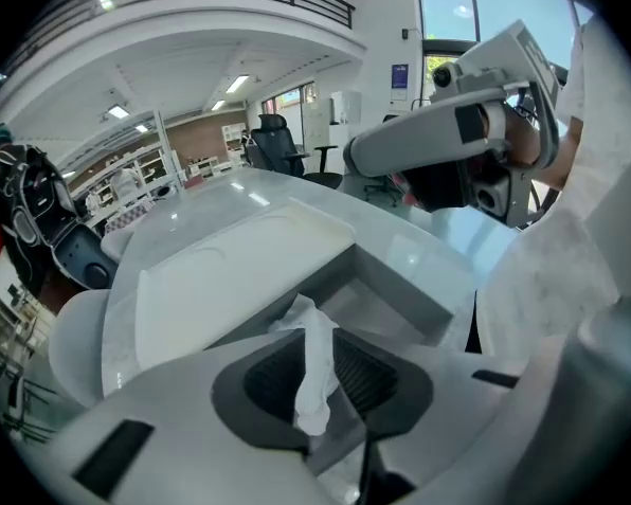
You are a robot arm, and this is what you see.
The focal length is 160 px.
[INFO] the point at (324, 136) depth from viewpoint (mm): 3056
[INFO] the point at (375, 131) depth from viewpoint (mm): 66
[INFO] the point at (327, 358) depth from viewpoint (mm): 134
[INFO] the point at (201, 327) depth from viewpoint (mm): 113
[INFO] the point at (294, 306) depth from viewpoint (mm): 176
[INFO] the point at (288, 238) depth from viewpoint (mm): 194
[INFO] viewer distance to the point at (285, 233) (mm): 202
